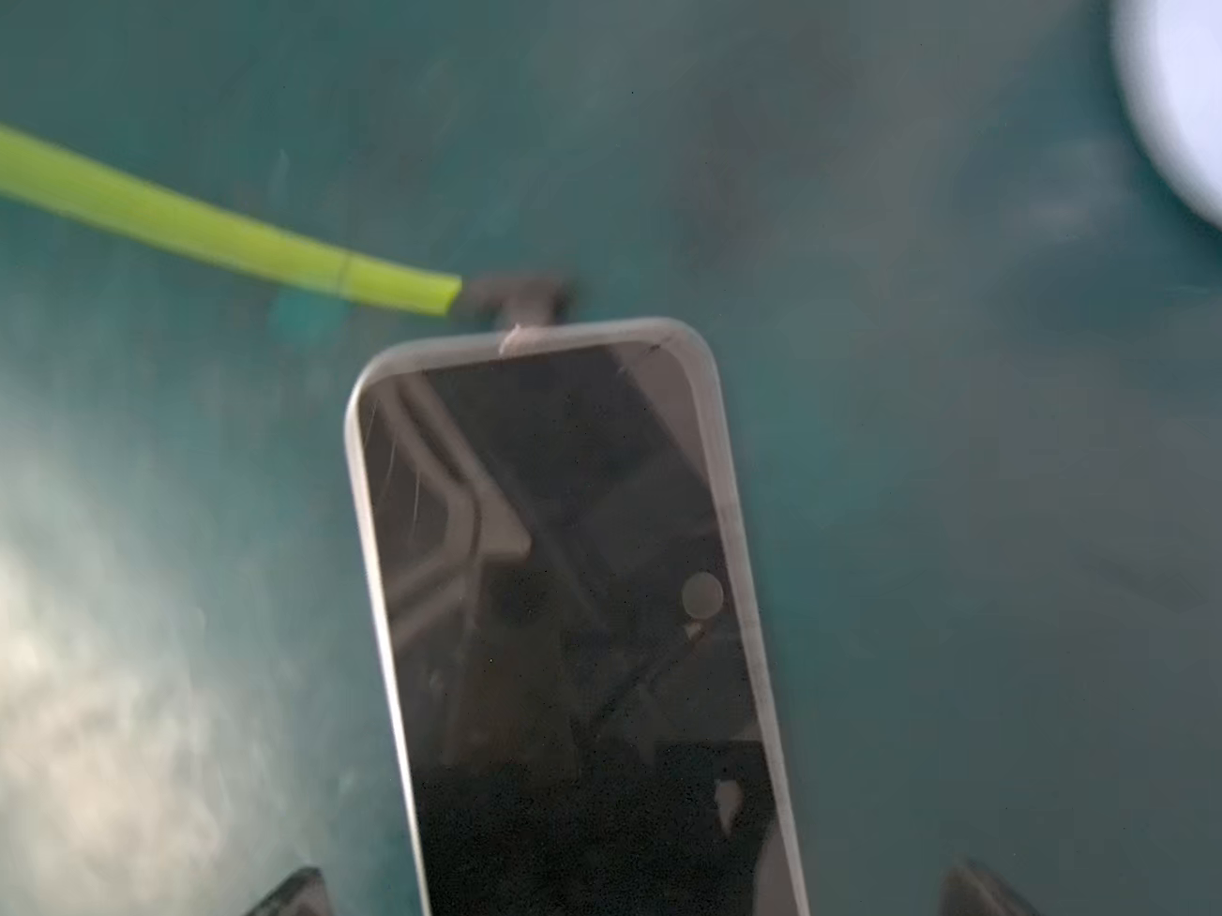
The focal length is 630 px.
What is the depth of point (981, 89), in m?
0.18
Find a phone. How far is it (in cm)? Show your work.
Position in the image: (536, 450)
Edges: (400, 761), (771, 700)
Apparent span = √((771 − 400)² + (761 − 700)²) = 376 px
True span ≈ 8.4 cm
Distance = focal length × true span ÷ apparent span = 630 × 8.4 ÷ 376 = 14.1 cm
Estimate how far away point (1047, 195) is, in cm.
17.8
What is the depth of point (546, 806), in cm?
13.7
